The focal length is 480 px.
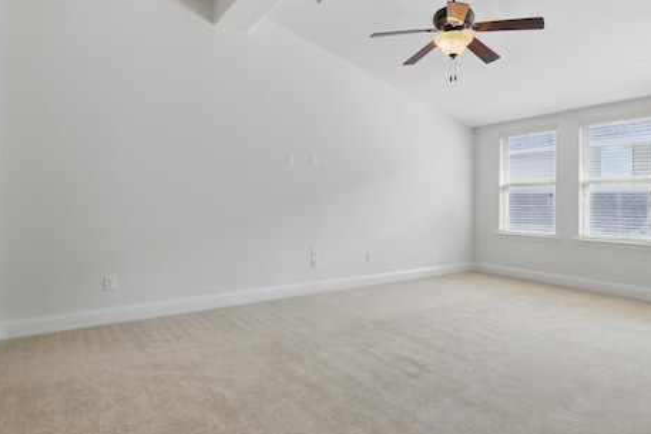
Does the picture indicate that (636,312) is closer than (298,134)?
Yes

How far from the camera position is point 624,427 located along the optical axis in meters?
2.24

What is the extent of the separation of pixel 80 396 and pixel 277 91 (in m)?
3.49

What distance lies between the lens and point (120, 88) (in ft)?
14.9

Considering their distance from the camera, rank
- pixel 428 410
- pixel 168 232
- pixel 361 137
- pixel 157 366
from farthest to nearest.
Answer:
1. pixel 361 137
2. pixel 168 232
3. pixel 157 366
4. pixel 428 410

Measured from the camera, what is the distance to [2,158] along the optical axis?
163 inches

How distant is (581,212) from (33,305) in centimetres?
574

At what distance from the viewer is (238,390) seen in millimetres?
2916

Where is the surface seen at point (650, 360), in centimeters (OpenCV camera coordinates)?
(224, 99, 312)

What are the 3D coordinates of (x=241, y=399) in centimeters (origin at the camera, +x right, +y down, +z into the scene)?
(-46, 102, 279)

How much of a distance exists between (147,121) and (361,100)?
2.51 m

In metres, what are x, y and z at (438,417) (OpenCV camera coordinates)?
(0.58, 1.03, 2.44)

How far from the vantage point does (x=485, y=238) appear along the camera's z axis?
6918mm

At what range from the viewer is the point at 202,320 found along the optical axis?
4.57 metres

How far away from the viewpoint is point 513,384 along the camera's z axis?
281 centimetres

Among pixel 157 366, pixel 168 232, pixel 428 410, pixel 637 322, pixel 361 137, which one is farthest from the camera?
pixel 361 137

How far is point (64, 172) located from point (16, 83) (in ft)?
2.61

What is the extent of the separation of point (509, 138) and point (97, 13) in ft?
16.9

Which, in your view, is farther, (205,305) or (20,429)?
(205,305)

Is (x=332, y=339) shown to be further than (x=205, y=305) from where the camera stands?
No

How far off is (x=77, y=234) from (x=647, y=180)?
568 cm

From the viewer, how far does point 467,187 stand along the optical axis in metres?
7.00

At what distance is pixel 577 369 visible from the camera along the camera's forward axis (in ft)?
9.89
